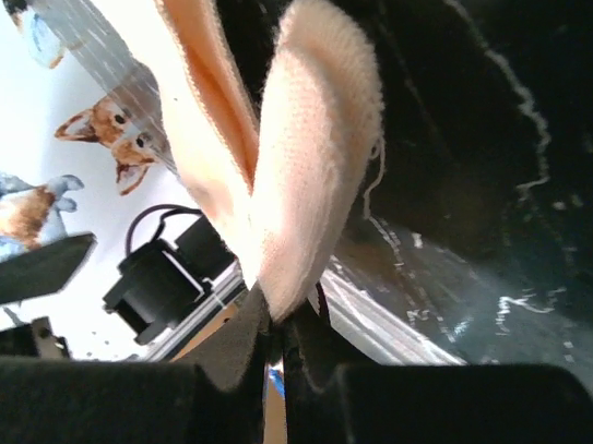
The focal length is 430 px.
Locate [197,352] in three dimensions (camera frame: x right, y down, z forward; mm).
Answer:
(-19, 25, 81)

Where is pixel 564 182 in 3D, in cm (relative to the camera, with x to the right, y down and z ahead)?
(4.1, -0.6, 6.5)

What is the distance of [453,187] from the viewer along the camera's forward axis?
9.0 cm

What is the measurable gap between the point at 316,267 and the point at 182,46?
5.7cm

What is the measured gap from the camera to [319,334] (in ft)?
0.301

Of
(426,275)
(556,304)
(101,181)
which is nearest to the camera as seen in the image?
(556,304)

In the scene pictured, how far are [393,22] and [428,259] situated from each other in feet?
0.260

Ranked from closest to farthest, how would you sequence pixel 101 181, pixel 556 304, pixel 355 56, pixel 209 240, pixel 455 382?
pixel 455 382
pixel 355 56
pixel 556 304
pixel 209 240
pixel 101 181

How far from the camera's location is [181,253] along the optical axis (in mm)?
453

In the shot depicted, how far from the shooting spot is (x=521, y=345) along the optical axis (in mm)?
123

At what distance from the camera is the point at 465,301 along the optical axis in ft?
0.434

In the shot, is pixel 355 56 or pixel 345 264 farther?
pixel 345 264

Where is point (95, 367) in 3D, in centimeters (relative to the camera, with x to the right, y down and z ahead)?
(-1.6, 1.1, 3.2)

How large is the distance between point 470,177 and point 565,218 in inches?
0.72

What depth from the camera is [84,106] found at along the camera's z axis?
0.656 meters

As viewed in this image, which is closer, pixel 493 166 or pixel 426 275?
pixel 493 166

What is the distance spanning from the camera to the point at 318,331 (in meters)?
0.094

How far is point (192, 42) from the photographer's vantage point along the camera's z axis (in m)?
0.093

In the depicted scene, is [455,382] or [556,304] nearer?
[455,382]

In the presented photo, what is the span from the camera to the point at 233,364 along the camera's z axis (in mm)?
73

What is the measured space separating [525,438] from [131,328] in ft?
1.486

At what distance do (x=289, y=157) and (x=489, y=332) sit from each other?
0.314ft

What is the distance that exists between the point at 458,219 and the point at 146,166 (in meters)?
0.702
